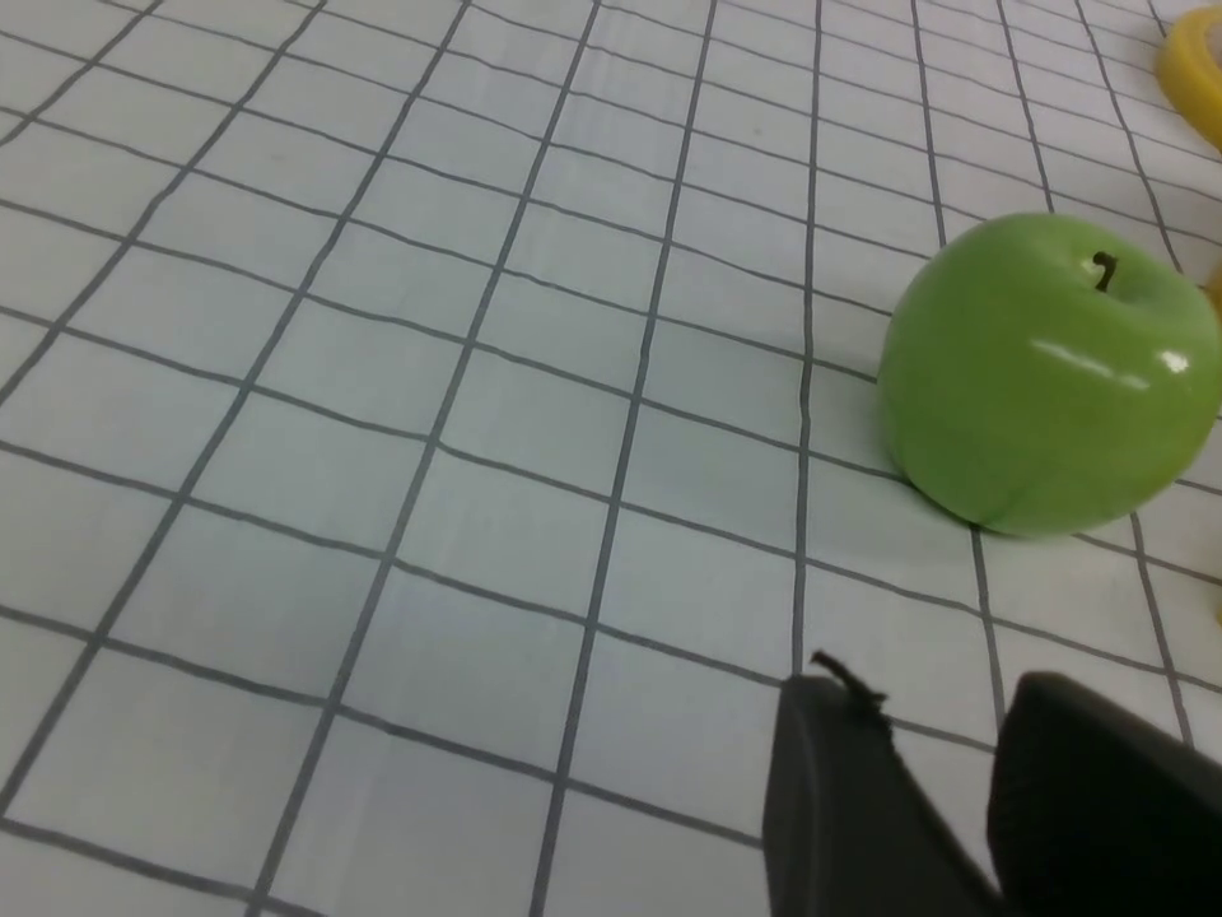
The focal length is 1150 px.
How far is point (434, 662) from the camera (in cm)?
24.3
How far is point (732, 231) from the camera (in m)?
0.383
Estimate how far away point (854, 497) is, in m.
0.306
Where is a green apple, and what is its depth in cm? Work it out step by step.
Location: (1053, 361)
Opposite edges: (967, 520), (1124, 242)
Size in pixels = √((1124 − 967)² + (520 − 242)²) = 319 px
True size ≈ 7.7 cm
Distance = focal length × true size ÷ size in pixels = 1150 × 7.7 ÷ 319 = 27.8 cm
